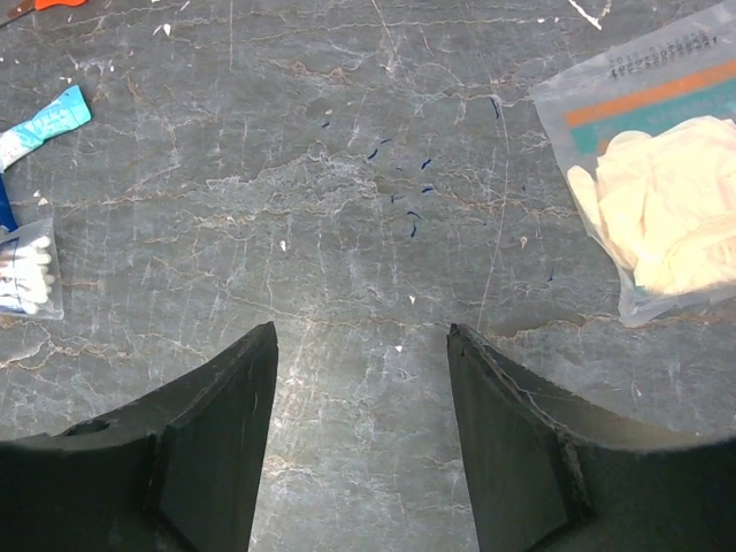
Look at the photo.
Prompt: Quick one: the spot at pixel 155,56 nearer the lens than the spot at pixel 630,140?
Response: no

Prompt: How far away does the grey marbled tabletop near 342,230 sit from the point where this was shot? (Unit: centimetres)
Response: That's 25.1 cm.

Prompt: Please estimate how far the spot at pixel 662,199 lies from the grey marbled tabletop near 342,230. (Unit: centimetres)
Response: Somewhere around 14.5 cm.

